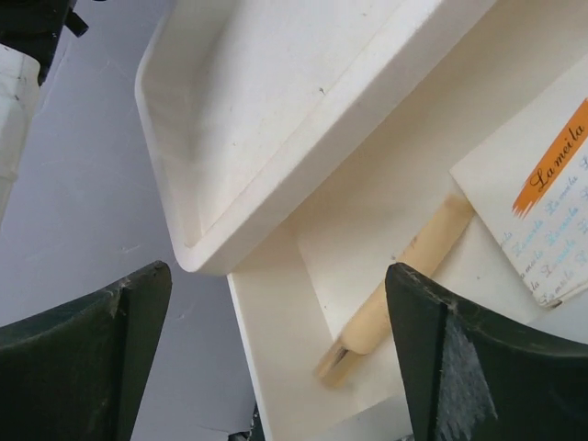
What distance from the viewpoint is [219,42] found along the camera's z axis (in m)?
0.31

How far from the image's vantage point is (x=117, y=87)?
1.495ft

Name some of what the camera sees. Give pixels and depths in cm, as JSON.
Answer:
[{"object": "drawer", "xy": [274, 350], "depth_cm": 22.0}]

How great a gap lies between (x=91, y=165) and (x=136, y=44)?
15.3 centimetres

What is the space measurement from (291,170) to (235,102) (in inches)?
3.87

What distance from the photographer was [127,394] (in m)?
0.11

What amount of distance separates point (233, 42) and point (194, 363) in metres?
0.41

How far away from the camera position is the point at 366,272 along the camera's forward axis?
0.24 metres

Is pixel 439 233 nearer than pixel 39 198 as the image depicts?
Yes

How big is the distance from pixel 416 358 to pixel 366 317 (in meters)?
0.09

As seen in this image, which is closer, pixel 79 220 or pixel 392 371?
pixel 392 371

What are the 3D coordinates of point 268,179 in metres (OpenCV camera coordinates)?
(-0.013, -0.020, 0.200)

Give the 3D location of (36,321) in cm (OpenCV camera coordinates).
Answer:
(-5.8, 2.3, 8.9)

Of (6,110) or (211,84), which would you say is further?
(211,84)

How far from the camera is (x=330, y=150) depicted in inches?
7.39

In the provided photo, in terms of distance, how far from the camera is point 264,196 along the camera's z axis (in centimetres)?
20.3

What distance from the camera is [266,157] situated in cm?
22.1

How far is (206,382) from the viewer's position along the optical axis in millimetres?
540
